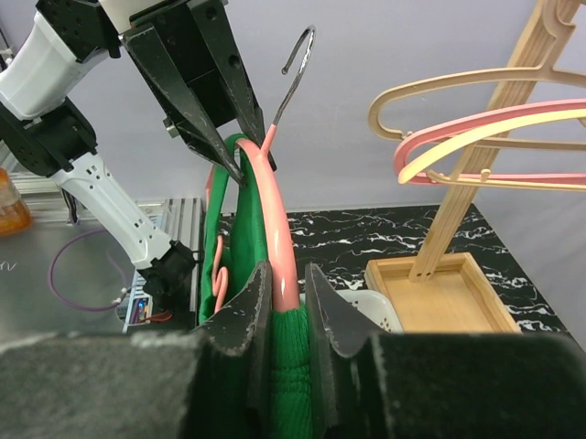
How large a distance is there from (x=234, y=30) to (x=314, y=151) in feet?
1.06

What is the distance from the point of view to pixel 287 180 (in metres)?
0.94

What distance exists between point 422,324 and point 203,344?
28.96 inches

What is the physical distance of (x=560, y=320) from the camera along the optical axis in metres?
0.74

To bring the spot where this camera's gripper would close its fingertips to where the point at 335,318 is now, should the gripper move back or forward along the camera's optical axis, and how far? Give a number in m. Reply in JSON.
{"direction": "back", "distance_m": 0.063}

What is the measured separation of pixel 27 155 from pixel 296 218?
56.5cm

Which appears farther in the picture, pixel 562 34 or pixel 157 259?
pixel 157 259

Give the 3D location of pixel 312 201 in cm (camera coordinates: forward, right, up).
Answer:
(94.6, 4.2, 5.7)

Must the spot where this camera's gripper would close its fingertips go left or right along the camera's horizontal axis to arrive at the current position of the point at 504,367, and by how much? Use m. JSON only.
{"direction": "right", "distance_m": 0.021}

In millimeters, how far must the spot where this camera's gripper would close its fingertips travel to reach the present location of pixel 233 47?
178

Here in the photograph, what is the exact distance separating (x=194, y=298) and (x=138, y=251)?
6.90 inches

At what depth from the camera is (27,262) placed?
750 millimetres

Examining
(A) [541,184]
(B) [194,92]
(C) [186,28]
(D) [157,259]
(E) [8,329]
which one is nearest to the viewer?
(C) [186,28]

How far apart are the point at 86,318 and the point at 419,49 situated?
2.797 ft

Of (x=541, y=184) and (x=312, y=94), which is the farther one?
(x=312, y=94)

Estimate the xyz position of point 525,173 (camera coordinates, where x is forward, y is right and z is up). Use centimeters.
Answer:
(80.8, 52.0, 11.4)

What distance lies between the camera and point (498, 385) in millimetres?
31

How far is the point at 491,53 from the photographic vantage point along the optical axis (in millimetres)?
765

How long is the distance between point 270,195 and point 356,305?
50.0 cm

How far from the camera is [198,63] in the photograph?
25.5 centimetres

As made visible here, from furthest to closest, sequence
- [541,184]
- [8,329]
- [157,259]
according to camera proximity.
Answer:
[8,329]
[157,259]
[541,184]

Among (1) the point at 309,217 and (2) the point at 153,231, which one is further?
(1) the point at 309,217

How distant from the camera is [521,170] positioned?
0.82 m

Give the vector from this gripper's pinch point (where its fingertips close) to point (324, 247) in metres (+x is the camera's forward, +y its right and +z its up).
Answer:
(0.691, 0.067, -0.037)

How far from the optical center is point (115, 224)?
55.6 centimetres

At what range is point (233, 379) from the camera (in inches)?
1.94

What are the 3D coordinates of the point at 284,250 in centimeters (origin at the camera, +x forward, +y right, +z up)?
(14.5, -0.5, -1.1)
